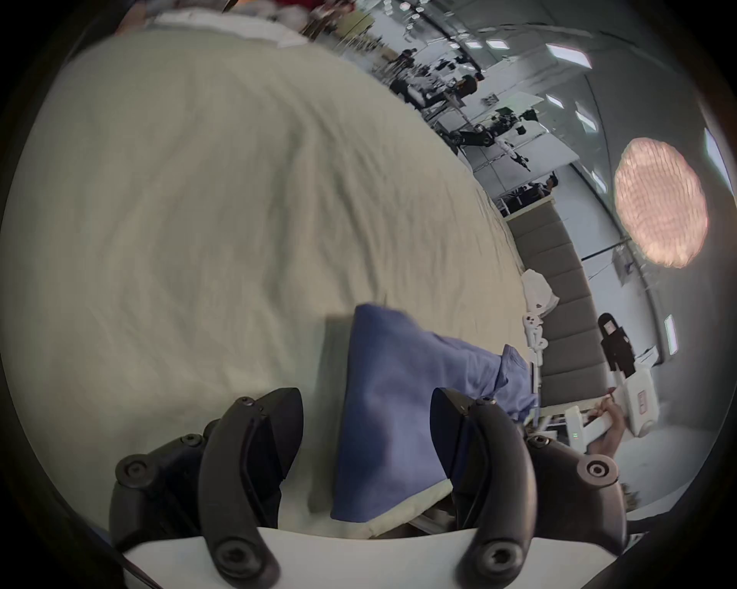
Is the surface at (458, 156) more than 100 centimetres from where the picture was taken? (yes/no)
yes

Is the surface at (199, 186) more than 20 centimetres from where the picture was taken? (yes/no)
no

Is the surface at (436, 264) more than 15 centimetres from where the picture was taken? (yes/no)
yes

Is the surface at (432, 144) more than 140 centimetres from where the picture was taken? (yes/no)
no

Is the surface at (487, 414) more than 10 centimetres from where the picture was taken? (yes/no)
no

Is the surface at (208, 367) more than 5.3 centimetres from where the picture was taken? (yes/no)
yes

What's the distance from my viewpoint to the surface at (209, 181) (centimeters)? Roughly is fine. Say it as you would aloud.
eleven centimetres

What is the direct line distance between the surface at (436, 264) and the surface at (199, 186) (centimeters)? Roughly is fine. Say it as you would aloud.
twenty-seven centimetres

